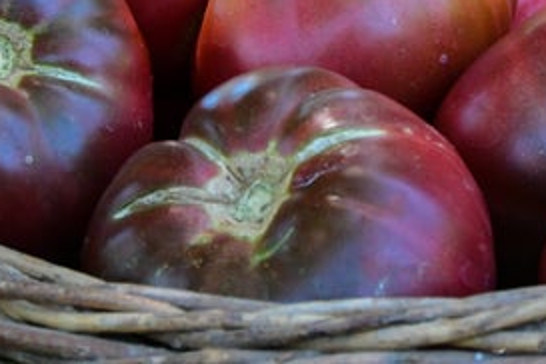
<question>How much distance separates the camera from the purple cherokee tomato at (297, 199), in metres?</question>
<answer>0.594</answer>
